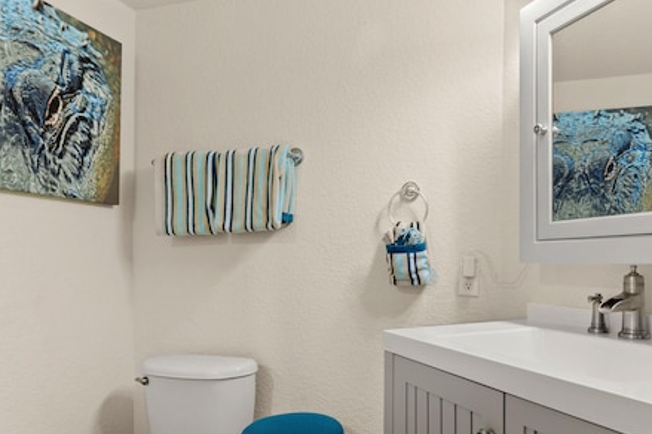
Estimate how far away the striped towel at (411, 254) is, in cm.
152.0
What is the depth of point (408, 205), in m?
1.625
